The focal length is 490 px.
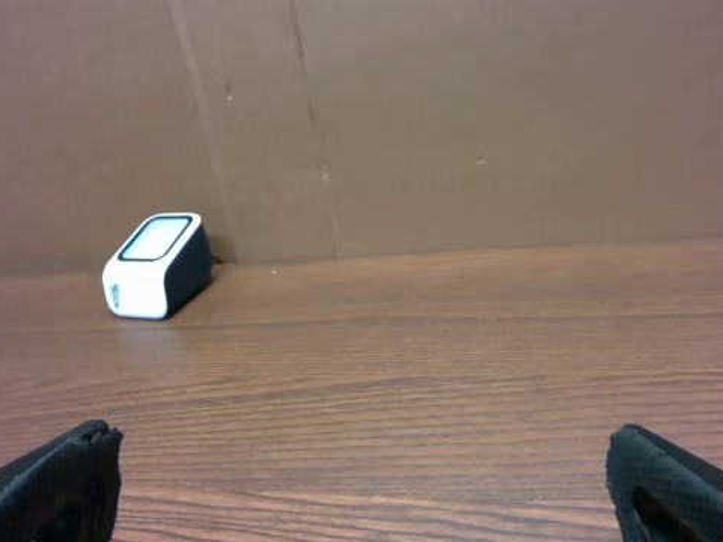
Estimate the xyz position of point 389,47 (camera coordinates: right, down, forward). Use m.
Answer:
(0.031, -0.248, 0.539)

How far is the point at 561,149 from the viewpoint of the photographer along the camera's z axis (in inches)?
21.64

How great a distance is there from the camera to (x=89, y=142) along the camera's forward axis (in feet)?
2.178

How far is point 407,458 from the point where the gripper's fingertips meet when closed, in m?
0.253

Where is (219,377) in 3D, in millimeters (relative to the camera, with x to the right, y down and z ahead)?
(-129, 97, 449)

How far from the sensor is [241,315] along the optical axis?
0.550 metres

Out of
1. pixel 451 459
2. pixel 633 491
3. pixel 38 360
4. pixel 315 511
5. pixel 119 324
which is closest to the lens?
pixel 633 491

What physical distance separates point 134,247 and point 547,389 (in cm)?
48.3

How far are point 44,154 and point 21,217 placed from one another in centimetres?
12.2

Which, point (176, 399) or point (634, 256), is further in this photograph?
point (634, 256)

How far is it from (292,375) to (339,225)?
26.0 centimetres

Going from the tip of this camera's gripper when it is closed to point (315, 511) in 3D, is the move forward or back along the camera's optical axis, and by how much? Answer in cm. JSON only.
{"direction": "forward", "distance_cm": 20.7}

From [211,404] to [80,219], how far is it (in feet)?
1.511

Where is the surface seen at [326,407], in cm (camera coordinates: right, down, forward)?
(-2.8, 10.8, 38.8)

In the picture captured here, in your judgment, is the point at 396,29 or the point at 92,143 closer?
the point at 396,29

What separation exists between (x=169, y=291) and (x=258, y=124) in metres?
0.228

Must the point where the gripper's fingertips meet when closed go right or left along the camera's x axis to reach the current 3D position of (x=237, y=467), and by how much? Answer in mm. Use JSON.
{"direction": "left", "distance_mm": 89}

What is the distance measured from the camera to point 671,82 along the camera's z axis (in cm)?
50.0

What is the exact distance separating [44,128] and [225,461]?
56.6 centimetres

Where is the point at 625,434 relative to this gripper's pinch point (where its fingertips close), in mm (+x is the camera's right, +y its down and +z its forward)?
(46, -4, -6)

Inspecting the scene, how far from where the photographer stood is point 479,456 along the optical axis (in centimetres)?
32.1

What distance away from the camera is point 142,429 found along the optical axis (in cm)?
39.7

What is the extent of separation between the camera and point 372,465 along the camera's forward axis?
12.92 inches

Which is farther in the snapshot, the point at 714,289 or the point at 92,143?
the point at 92,143

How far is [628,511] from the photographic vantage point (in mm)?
86

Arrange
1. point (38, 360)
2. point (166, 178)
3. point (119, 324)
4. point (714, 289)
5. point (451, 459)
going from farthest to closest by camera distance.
1. point (166, 178)
2. point (119, 324)
3. point (38, 360)
4. point (714, 289)
5. point (451, 459)

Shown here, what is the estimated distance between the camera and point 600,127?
532mm
